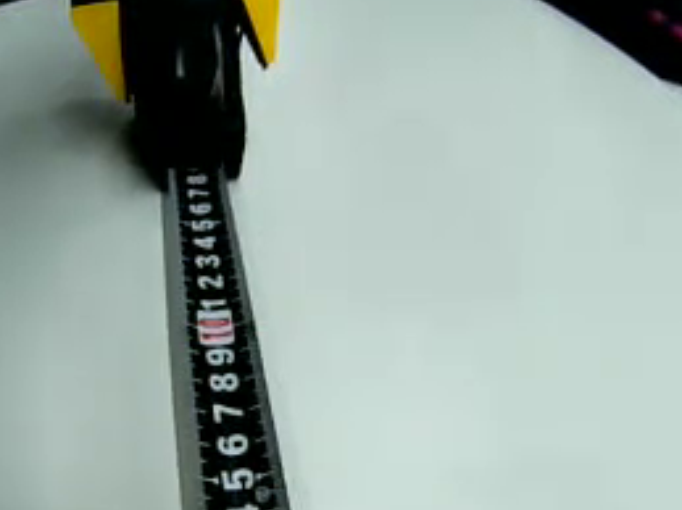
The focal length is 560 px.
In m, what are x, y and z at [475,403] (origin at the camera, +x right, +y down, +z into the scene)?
(0.041, 0.043, 0.158)

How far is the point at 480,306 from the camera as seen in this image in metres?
0.18

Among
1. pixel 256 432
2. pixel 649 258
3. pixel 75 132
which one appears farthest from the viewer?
pixel 75 132

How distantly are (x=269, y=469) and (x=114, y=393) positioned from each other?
55mm

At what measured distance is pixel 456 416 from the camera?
154 mm

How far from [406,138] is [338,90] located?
5.9 cm

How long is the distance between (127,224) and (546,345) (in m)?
0.16

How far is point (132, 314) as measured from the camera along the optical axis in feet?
0.58

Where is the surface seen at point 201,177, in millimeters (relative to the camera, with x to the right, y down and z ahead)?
(-55, -33, 221)

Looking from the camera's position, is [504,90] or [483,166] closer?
[483,166]

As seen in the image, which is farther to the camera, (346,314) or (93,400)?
(346,314)

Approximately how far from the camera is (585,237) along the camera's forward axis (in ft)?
0.71

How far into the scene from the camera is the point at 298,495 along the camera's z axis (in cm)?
13.4

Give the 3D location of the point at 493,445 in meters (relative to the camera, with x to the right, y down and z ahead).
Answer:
(0.045, 0.052, 0.148)

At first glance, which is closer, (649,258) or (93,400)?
(93,400)

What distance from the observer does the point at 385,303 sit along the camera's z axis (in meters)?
0.18

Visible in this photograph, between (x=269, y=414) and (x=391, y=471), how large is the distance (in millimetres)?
37

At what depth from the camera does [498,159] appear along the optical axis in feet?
0.83

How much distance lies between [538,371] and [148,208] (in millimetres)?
159

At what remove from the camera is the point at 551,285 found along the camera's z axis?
0.20m

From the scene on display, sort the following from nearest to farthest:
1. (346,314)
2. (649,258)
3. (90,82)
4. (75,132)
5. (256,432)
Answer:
(256,432), (346,314), (649,258), (75,132), (90,82)

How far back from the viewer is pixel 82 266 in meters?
0.19

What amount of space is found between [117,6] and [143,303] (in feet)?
0.45
